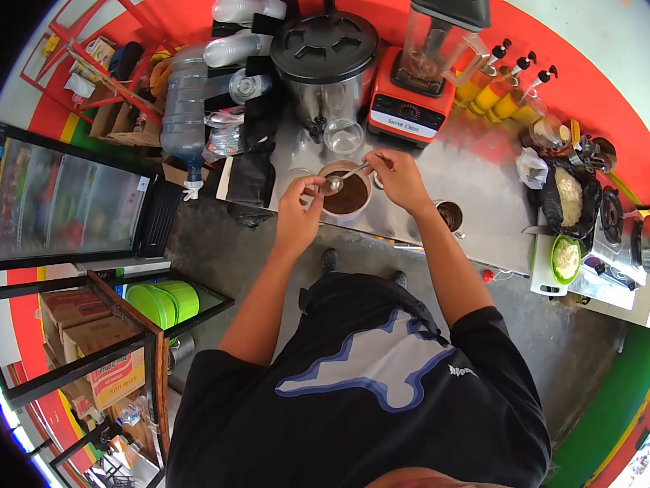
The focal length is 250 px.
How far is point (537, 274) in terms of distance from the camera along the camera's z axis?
1.861 feet

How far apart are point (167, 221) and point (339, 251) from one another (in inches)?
45.44

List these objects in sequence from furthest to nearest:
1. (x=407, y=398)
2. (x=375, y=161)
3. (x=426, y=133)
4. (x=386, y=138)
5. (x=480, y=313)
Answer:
(x=386, y=138) > (x=426, y=133) > (x=375, y=161) > (x=480, y=313) > (x=407, y=398)

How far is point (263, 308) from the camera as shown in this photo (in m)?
0.363

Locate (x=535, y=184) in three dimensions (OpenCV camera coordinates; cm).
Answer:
(60.5, -17.9, 51.5)

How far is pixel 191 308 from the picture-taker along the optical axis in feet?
4.532

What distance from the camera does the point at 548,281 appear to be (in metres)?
0.555

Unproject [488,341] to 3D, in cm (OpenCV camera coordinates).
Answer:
(22.3, 13.6, 27.2)

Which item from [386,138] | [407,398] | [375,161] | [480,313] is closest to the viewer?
[407,398]

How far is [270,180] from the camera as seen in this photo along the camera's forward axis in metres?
0.652

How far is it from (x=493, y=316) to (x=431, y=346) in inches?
5.39

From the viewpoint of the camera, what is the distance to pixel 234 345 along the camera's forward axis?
33.7 centimetres

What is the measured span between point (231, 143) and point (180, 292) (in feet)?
3.958

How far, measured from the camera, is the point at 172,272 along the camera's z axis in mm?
1509

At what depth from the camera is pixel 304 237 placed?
1.366 ft

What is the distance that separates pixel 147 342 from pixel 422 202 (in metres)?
0.976

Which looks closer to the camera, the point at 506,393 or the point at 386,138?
the point at 506,393

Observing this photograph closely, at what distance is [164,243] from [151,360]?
975 millimetres

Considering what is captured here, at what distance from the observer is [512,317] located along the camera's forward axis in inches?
50.17

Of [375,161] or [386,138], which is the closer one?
[375,161]

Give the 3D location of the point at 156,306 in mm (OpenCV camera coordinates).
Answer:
(-879, 313, 1046)

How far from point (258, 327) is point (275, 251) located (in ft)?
0.415

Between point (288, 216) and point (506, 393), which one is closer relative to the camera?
point (506, 393)
